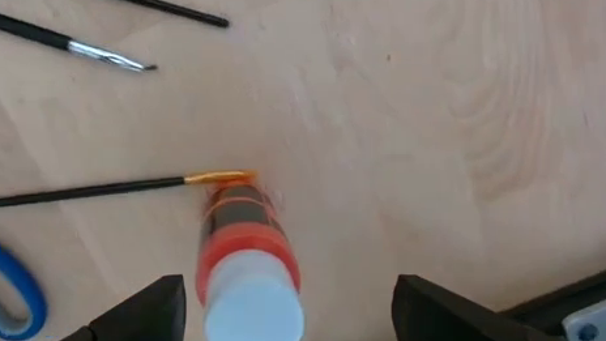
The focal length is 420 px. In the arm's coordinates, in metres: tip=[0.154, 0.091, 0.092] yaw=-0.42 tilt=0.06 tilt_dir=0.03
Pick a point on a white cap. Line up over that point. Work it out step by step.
White cap: at (252, 284)
Going straight down, the gripper lands at: (281, 279)
Offset right in the image ~ -0.008 m
Offset up in the image ~ 0.001 m
Image right, in the arm's axes = (cos(yaw), sin(yaw)) = (cos(-0.42), sin(-0.42)) = (0.913, -0.408)
Image up, in the arm's axes = (-sin(yaw), cos(yaw)) = (0.408, 0.913)
Move = offset right * image right + offset up * image up = -0.008 * (0.913, -0.408) + 0.001 * (0.408, 0.913) = (-0.007, 0.004) m
Target = tip + move = (0.154, 0.091) + (-0.007, 0.004) = (0.147, 0.095) m
Length of the move = sqrt((-0.007)**2 + 0.004**2) = 0.008 m
Lined up already (within 0.02 m)? 0.008 < 0.02, so yes
